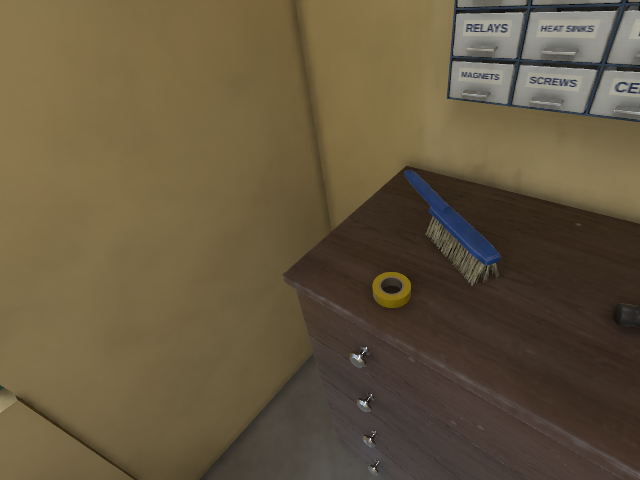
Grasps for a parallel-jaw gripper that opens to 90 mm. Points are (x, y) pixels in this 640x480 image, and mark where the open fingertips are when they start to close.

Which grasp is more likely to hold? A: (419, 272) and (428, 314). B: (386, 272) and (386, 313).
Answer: B

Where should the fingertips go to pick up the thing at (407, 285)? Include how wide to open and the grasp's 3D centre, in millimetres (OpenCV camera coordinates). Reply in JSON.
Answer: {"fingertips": [[366, 291], [417, 291]], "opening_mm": 83, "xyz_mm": [119, 86, 597]}

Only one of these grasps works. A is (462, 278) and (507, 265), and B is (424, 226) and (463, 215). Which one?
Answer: B

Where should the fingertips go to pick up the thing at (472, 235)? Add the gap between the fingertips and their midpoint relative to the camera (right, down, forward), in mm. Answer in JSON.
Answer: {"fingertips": [[427, 231], [465, 217]], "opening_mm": 81, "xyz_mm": [231, -29, 655]}

